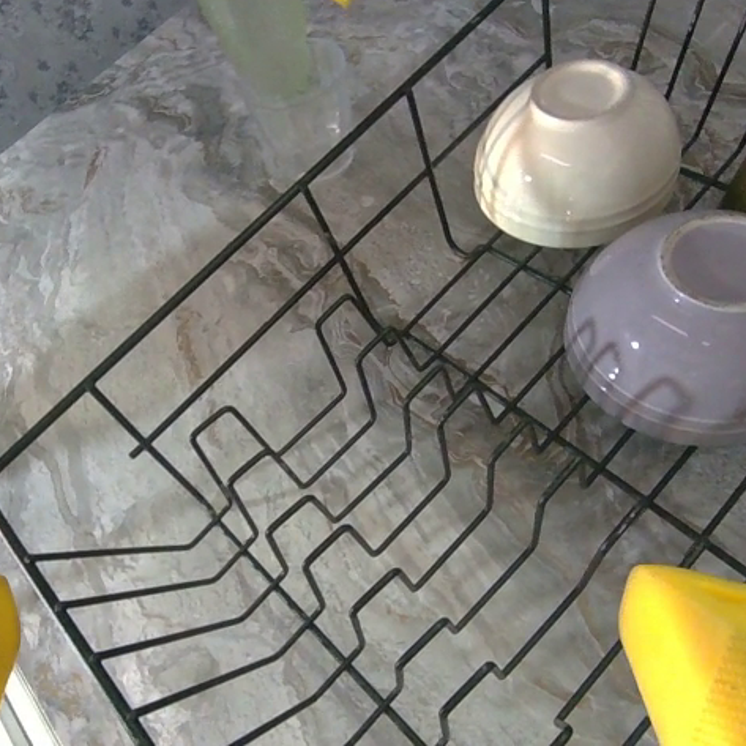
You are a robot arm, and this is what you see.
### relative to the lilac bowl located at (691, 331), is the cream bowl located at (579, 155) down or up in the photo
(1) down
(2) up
2

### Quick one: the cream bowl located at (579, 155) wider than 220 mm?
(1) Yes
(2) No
2

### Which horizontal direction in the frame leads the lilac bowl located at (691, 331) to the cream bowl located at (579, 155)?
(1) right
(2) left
2

